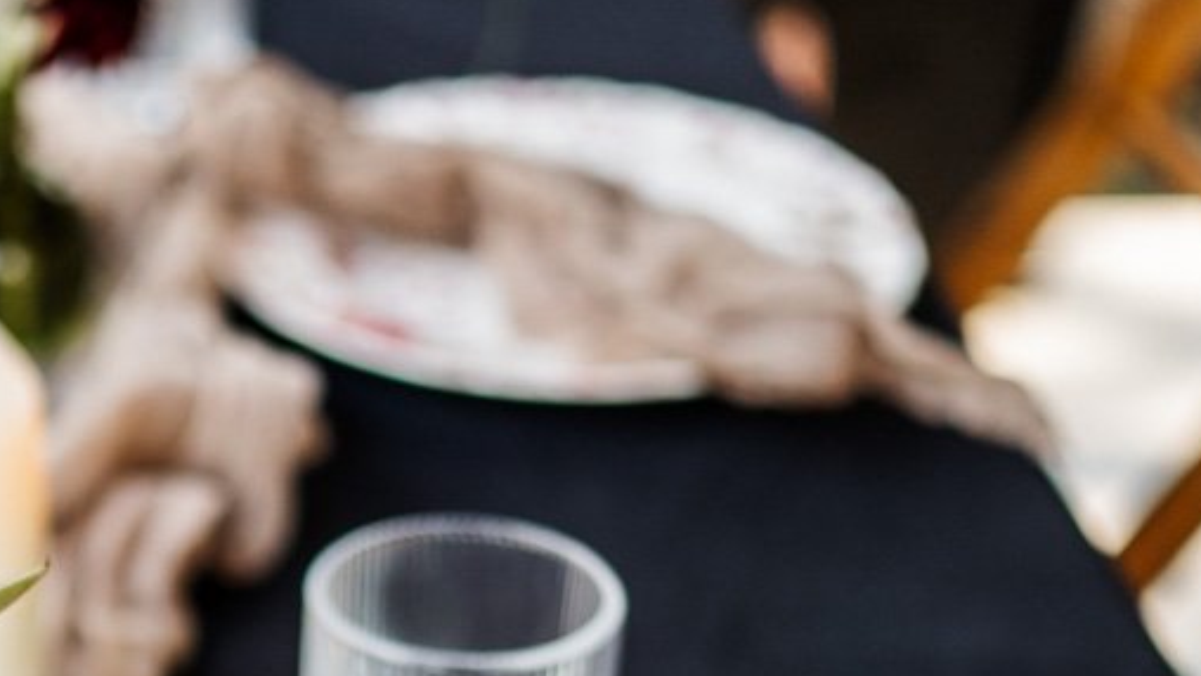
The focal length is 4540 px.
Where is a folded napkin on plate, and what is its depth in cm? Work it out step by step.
Location: (599, 263)
Endpoints: (195, 114), (1039, 426)
Span in the image = sqrt((1039 - 195)**2 + (426 - 114)**2) = 900 px
True span ~ 28.9 cm
Distance = focal length * true span / span in the image = 4540 * 28.9 / 900 = 145.8 cm
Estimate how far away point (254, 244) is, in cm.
150.8
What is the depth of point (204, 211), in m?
1.48
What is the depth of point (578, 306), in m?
1.45
